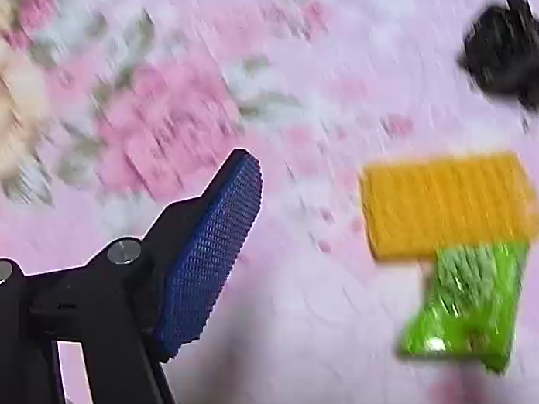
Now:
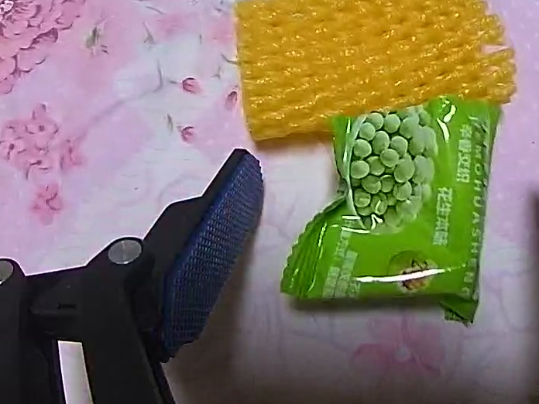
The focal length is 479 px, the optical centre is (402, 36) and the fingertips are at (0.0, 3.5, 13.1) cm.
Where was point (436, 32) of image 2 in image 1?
[495, 195]
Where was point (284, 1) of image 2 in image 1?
[396, 167]
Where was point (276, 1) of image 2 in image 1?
[391, 166]
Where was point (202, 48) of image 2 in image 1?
[333, 189]
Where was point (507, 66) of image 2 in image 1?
[538, 220]
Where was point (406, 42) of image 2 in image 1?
[476, 201]
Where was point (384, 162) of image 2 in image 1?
[463, 277]
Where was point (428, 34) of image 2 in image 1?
[491, 196]
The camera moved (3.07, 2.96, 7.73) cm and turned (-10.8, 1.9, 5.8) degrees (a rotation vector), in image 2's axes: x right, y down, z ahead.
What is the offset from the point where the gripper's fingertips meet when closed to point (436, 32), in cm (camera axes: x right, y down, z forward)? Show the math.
Same point in image 1: (495, 195)
Lens distortion: too large to triangulate
Estimated depth ≈ 14.0 cm
Right of the camera = (x - centre x) × depth / focal length = (436 - 402) × 14.0 / 479 = 1.0 cm
Down from the camera = (y - centre y) × depth / focal length = (32 - 36) × 14.0 / 479 = -0.1 cm
Offset = (right, down, depth) - fingertips = (1.0, -0.1, 14.0) - (0.0, 3.5, 13.1) = (1.0, -3.6, 0.9) cm
Between the fingers? no
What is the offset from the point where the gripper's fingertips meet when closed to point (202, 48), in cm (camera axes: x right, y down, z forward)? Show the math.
Same point in image 1: (333, 189)
Lens distortion: too large to triangulate
Estimated depth ≈ 14.5 cm
Right of the camera ≈ -6.5 cm
Down from the camera ≈ 0.4 cm
Offset = (right, down, depth) - fingertips = (-6.5, 0.4, 14.5) - (0.0, 3.5, 13.1) = (-6.5, -3.1, 1.4) cm
Between the fingers? no
